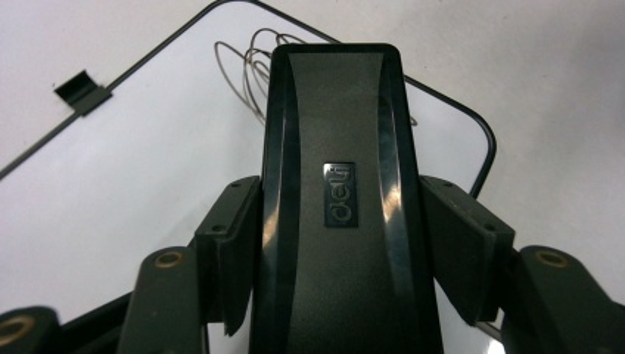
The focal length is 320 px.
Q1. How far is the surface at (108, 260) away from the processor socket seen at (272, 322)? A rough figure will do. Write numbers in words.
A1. No processor socket in view.

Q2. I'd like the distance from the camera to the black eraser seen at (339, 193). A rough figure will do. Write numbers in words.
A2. Three inches.

